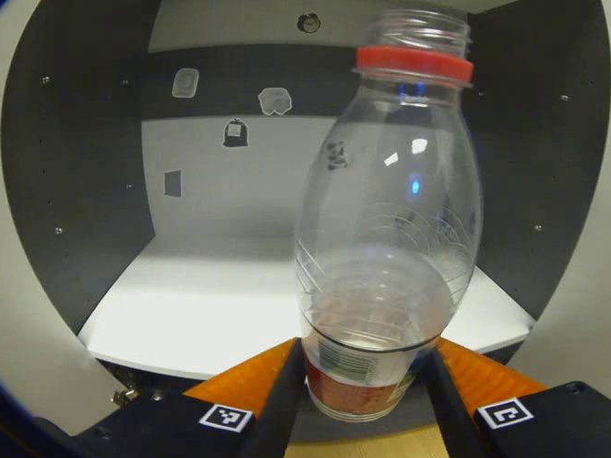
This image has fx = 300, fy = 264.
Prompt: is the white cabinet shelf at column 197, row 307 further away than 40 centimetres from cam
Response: No

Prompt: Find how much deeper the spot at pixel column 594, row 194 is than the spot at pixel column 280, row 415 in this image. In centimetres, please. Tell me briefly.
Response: 6.1 centimetres.

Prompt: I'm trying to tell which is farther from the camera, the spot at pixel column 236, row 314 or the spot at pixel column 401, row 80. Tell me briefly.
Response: The spot at pixel column 236, row 314, it's more distant.

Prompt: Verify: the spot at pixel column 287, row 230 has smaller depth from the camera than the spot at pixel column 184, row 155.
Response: No

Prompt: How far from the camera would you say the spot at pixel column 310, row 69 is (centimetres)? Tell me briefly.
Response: Approximately 34.3 centimetres.

